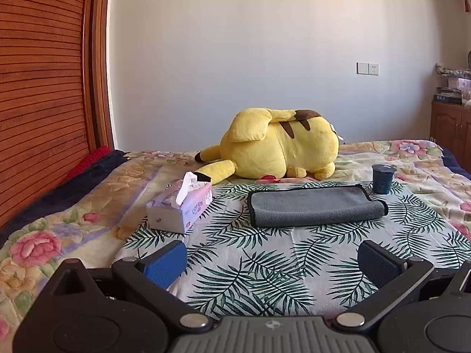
Approaching the dark blue cup to sweep it apart from the yellow plush toy: come at it from the left or right, in camera terms? left
To keep a tool well away from the yellow plush toy, on which side of the dark blue cup should it wait, left or right in the image? right
